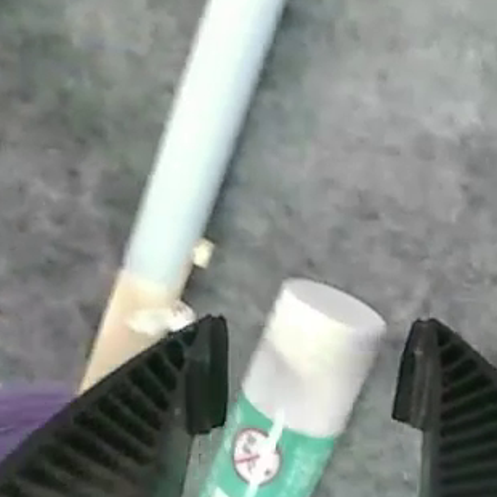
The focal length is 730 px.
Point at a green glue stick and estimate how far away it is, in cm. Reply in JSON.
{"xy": [282, 432], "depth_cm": 14.2}
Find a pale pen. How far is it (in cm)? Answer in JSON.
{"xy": [212, 111], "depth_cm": 13.4}
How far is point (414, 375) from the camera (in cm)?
11.7
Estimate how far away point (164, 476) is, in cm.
10.0
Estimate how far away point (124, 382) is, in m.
0.112
